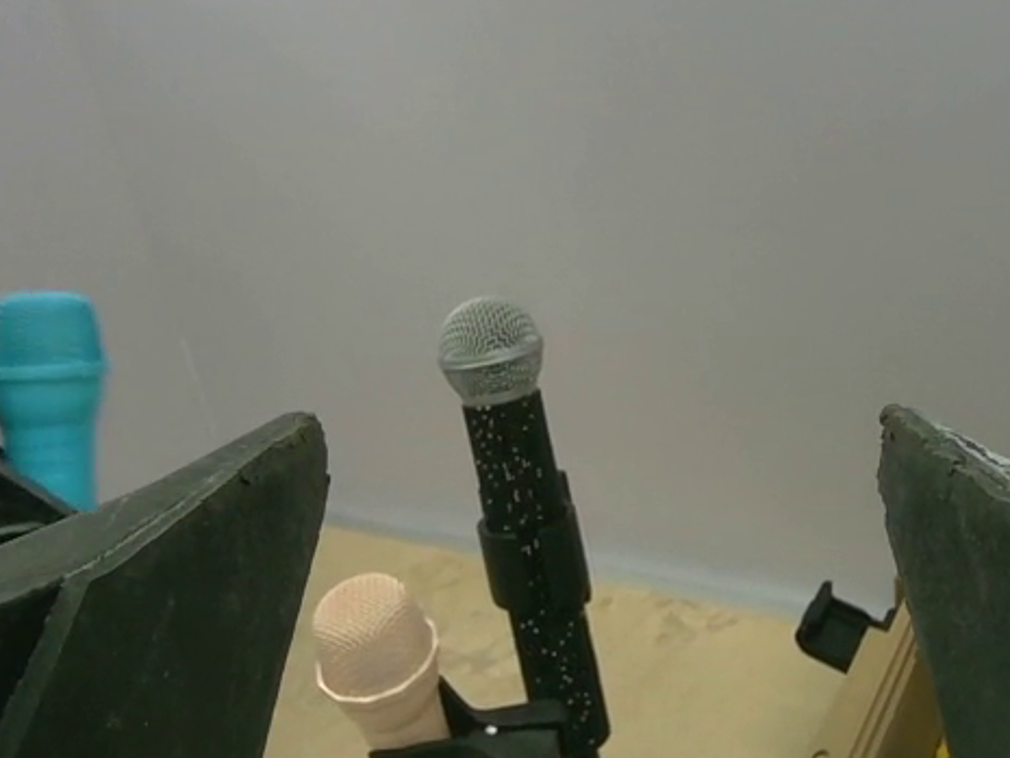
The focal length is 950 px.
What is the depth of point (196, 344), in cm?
103.6
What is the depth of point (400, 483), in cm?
100.6
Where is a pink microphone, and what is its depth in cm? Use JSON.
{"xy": [372, 628], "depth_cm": 36.3}
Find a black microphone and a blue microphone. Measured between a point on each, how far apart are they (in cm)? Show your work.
Black microphone: at (487, 335), depth ≈ 43.9 cm
Blue microphone: at (46, 355), depth ≈ 38.8 cm
Offset across the image ≈ 17.7 cm
Depth offset = 43.9 - 38.8 = 5.1 cm
Straight-line distance = √(offset across the image² + depth offset²) = √(17.7² + 5.1²) = 18.4 cm
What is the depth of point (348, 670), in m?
0.364
